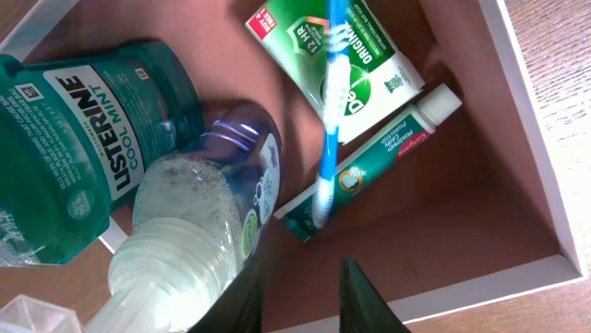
Distance of point (259, 255) from the lens? I need it in centimeters.

25.3 centimeters

Guess how far point (548, 45) is from the lens. I need it in centimeters.

16.2 centimeters

What depth would a depth sensor at the camera report for point (76, 17)? I need it in centimeters.

14.9 centimeters

Which one is farther, camera-wise: point (406, 161) or point (405, 95)?

Point (406, 161)

